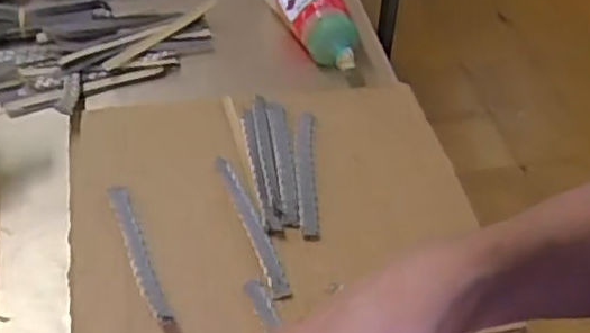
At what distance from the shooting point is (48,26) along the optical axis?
654mm

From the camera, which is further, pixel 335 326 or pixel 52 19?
pixel 52 19

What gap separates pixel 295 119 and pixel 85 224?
7.42 inches

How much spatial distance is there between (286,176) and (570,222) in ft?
0.827

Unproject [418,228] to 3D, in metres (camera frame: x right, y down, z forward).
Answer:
(0.090, 0.046, 0.532)

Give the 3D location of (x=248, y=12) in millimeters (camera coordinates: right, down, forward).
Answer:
(-45, -147, 729)

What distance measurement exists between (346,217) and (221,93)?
0.167 metres

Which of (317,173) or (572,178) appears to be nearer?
(317,173)

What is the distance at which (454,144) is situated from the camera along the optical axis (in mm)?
1721

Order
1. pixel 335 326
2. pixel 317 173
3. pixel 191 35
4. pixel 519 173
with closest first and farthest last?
1. pixel 335 326
2. pixel 317 173
3. pixel 191 35
4. pixel 519 173

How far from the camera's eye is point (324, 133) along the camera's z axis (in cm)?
59.5

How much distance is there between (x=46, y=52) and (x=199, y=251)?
0.257m

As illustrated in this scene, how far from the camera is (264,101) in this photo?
616 millimetres

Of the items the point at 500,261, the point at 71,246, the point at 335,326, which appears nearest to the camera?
the point at 335,326

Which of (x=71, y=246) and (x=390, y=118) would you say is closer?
(x=71, y=246)

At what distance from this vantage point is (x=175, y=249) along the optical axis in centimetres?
50.4

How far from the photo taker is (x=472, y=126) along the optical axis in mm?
1788

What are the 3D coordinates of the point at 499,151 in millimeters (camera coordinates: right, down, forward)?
(481, -33, 1741)

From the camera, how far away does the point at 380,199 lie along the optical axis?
548 millimetres

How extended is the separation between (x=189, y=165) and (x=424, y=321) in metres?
0.332

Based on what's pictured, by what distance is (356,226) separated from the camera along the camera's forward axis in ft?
1.729

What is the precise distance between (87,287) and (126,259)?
1.28 inches

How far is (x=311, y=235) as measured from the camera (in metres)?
0.511
